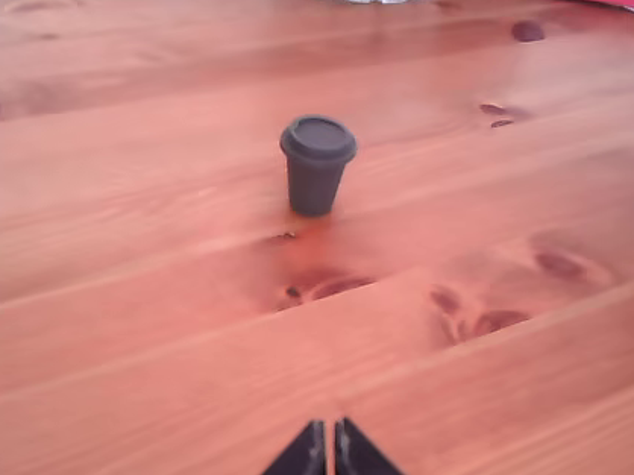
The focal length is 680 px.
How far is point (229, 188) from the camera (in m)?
0.354
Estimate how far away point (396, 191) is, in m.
0.366
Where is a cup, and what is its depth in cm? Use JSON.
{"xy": [317, 146], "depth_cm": 31.5}
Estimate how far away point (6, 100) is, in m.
0.394
